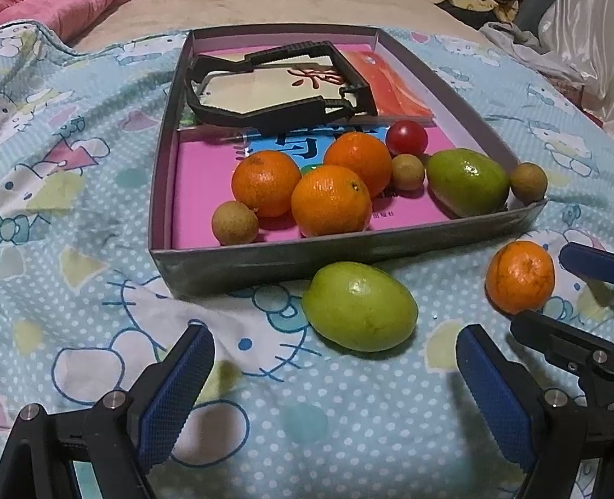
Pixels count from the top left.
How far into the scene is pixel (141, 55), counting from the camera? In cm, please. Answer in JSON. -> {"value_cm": 31.7}
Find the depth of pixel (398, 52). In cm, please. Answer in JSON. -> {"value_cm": 31.5}
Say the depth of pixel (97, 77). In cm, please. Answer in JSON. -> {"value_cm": 28.2}
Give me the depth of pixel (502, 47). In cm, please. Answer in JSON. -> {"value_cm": 104.1}
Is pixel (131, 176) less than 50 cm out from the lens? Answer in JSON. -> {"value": true}
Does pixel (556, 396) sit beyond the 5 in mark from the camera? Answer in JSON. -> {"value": false}
